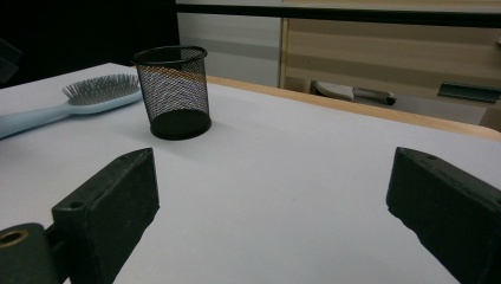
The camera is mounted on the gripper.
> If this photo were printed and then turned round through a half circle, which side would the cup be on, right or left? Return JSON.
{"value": "right"}
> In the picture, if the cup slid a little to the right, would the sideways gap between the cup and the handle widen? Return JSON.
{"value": "yes"}
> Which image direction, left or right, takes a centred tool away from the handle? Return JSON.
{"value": "right"}
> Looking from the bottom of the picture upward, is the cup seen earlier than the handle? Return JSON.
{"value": "no"}
